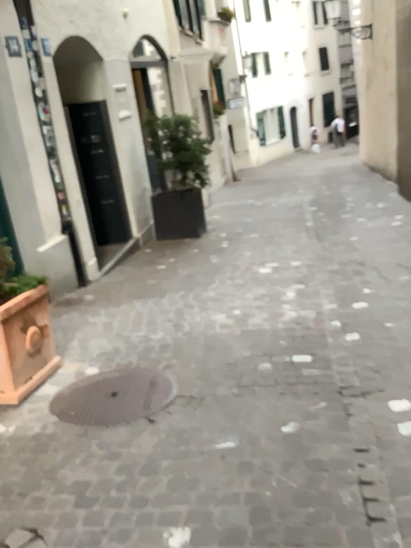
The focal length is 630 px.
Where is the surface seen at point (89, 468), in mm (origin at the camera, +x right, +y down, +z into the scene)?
(-507, 853, 2743)

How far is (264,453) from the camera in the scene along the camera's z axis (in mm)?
2689

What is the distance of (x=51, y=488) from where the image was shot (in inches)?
103

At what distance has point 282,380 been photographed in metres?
3.44

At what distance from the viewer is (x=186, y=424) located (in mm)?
3055

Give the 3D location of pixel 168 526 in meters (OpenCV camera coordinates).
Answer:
(-0.14, 0.92, 2.28)

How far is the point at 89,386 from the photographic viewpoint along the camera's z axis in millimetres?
3616

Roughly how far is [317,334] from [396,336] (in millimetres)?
511

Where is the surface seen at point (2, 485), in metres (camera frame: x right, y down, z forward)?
(-0.87, 0.91, 2.70)

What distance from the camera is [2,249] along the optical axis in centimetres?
375

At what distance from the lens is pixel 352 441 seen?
2696mm

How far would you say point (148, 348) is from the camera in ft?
13.7

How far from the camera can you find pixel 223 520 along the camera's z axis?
7.44ft

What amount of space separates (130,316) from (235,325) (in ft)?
2.94
